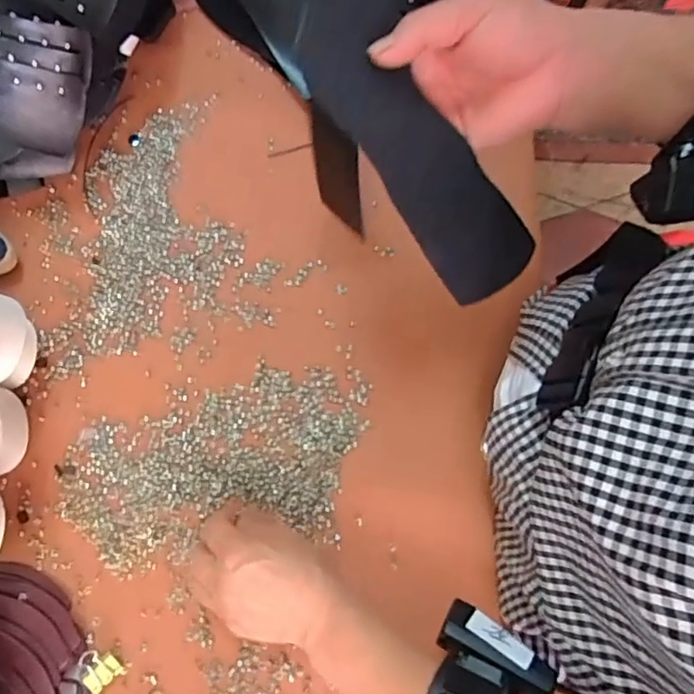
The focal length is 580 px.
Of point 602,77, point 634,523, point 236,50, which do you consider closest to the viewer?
point 634,523

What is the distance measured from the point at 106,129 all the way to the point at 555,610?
54.4 cm

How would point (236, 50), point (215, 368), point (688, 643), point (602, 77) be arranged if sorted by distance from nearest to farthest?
point (688, 643) < point (602, 77) < point (215, 368) < point (236, 50)

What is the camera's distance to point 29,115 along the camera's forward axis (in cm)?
44.0

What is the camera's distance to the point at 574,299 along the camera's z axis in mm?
418

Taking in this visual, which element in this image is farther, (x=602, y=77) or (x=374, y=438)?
(x=374, y=438)

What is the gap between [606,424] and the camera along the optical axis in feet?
0.94

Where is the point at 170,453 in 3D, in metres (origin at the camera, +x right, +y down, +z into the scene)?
(-0.149, 0.089, 0.459)

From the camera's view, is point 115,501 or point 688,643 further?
point 115,501

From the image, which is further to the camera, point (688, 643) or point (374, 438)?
point (374, 438)

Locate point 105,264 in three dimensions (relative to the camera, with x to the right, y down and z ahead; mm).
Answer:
(-225, -76, 501)

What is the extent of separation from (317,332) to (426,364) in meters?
0.10

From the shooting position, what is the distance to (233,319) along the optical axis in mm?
501

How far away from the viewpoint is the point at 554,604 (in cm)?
35.3

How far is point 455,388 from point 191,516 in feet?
0.80

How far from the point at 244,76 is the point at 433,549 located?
0.48 meters

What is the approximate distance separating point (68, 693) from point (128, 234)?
0.38 m

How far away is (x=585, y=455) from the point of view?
289 mm

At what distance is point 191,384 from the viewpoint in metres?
0.48

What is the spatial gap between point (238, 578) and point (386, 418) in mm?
182

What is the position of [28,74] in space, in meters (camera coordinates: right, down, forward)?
(-0.256, -0.217, 0.426)

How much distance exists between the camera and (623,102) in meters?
0.33

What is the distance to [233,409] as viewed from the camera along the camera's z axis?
0.48 meters
